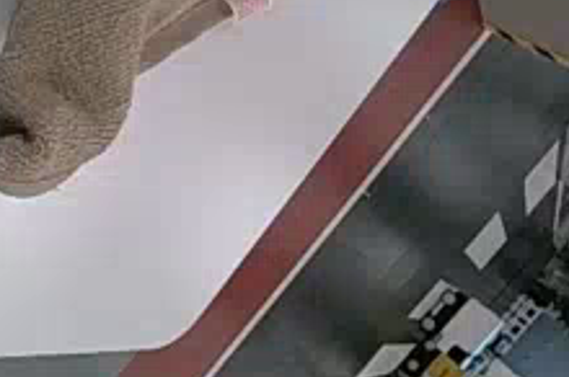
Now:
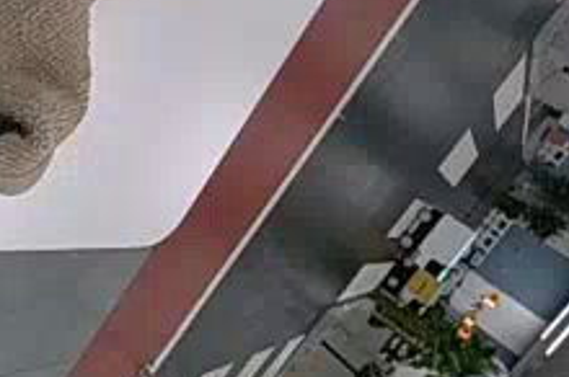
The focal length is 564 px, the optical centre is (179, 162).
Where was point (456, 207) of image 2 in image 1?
[482, 291]
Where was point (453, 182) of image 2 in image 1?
[480, 264]
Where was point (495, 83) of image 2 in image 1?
[526, 168]
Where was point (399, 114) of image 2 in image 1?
[426, 194]
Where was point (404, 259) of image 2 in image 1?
[426, 342]
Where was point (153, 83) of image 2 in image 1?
[178, 188]
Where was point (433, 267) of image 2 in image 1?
[456, 353]
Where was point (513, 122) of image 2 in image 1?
[544, 208]
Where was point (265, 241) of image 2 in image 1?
[281, 315]
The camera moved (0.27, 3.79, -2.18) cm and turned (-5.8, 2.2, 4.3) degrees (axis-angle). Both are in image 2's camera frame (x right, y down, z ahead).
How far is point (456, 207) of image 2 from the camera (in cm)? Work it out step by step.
Same point in image 1: (482, 291)
Lens distortion: small
With the camera's turn undone = (482, 291) rotated by (5.8, -2.2, -4.3) degrees = (457, 209)
Shift in y = 209 - 207 = 2 px, too small to triangulate
Estimated depth ~ 876.0 cm
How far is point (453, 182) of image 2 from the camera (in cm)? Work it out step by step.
Same point in image 1: (480, 264)
Lens distortion: small
With the camera's turn undone = (480, 264) rotated by (5.8, -2.2, -4.3) degrees = (454, 183)
Shift in x = 454 - 453 = 1 px, too small to triangulate
Estimated depth ~ 743.6 cm
